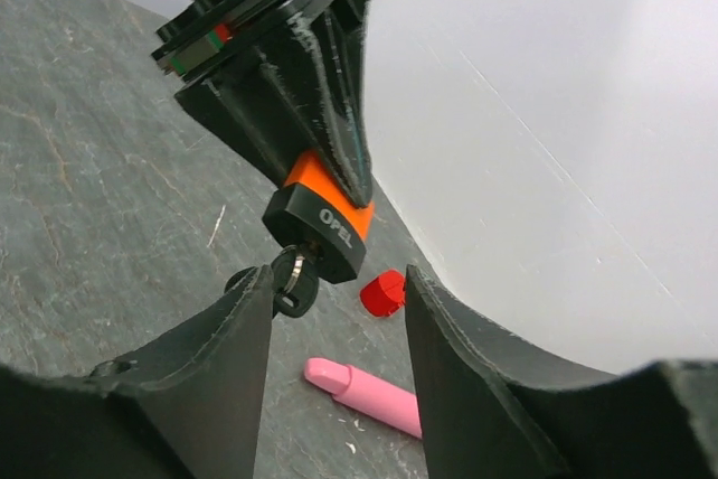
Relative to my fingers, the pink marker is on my right.
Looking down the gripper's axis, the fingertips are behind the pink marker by 2.5 inches.
